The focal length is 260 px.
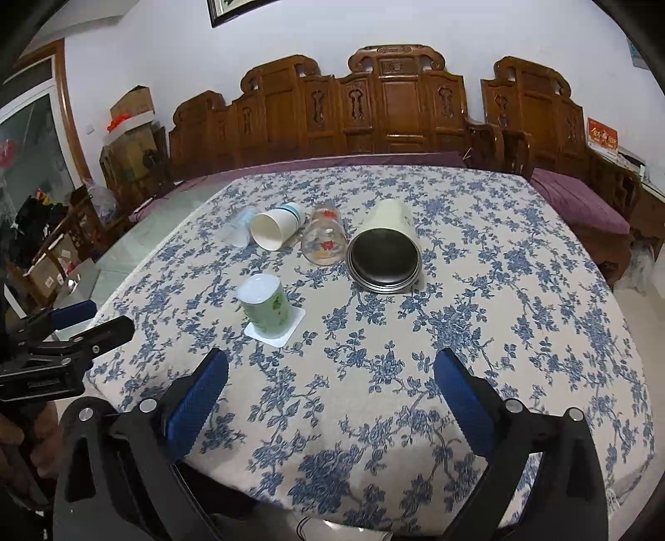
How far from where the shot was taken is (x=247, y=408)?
0.740ft

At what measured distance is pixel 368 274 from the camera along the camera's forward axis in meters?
0.325

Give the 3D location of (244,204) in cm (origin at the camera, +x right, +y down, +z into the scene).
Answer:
(-23.5, -20.6, 64.4)

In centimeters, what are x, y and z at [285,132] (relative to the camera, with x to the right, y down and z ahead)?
(-27.2, -88.4, 133.2)

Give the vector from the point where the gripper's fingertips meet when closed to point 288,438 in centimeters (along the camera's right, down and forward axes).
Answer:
(-4.0, 10.6, 6.9)

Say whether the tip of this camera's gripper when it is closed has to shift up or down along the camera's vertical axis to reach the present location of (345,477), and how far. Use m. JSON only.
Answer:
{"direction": "down", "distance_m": 0.126}

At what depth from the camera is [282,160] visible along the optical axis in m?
1.424

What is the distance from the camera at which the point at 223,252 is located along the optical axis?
1.512ft

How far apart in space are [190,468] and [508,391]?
1.060ft

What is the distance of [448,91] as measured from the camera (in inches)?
37.66

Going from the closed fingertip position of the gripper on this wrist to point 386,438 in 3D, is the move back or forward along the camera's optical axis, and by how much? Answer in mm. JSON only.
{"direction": "forward", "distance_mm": 58}

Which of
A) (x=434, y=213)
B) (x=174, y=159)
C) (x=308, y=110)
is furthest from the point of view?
(x=174, y=159)

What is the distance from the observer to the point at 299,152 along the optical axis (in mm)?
1372

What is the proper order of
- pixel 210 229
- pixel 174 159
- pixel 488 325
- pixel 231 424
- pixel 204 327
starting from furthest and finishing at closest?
pixel 174 159, pixel 210 229, pixel 204 327, pixel 488 325, pixel 231 424

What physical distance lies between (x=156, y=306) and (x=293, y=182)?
0.507 meters

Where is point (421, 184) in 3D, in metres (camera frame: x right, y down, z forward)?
(0.221, -0.234, 0.570)

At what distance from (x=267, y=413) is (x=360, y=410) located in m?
0.089

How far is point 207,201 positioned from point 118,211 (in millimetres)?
1371

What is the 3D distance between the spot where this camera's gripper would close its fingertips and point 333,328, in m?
0.163

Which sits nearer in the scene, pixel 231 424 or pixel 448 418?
pixel 448 418

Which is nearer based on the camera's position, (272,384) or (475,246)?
(272,384)

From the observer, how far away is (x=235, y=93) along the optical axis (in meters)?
1.290

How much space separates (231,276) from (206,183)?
1326 mm

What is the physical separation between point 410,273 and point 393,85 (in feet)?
4.161

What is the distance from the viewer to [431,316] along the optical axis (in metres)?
0.279

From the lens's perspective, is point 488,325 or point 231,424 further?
point 488,325

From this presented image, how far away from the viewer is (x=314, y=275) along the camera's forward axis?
0.368m
